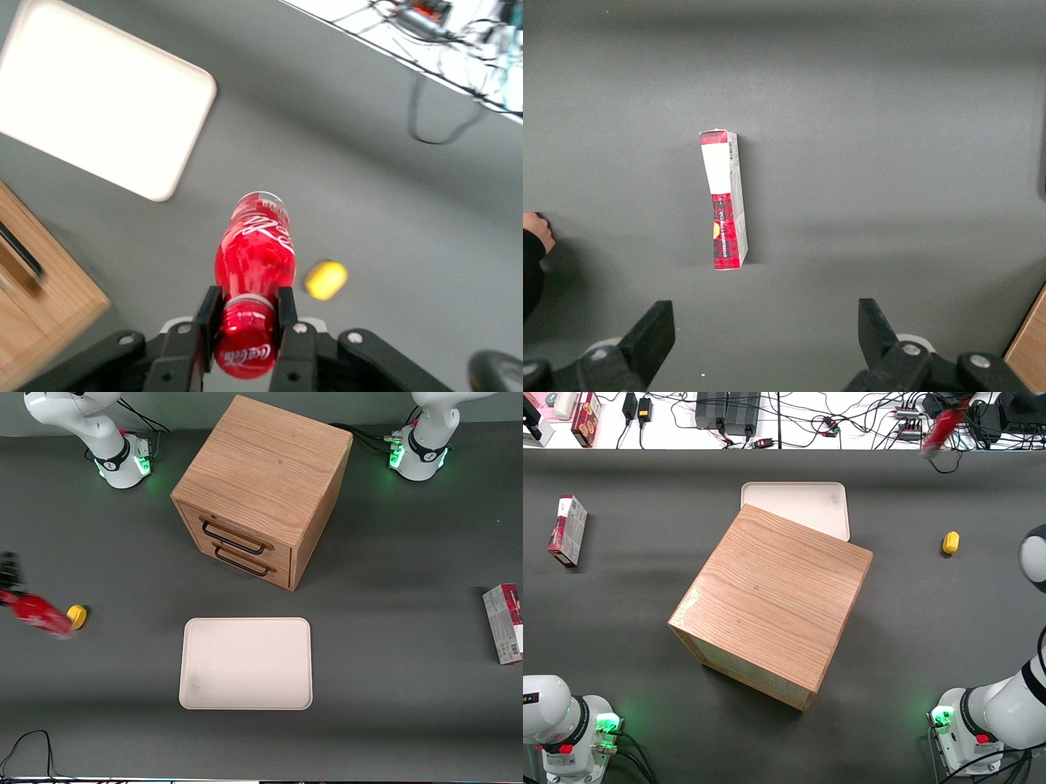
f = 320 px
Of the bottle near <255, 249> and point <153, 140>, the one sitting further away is point <153, 140>.
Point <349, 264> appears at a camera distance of 64 cm.
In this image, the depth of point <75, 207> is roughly 62 cm.
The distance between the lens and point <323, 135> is 61 cm.
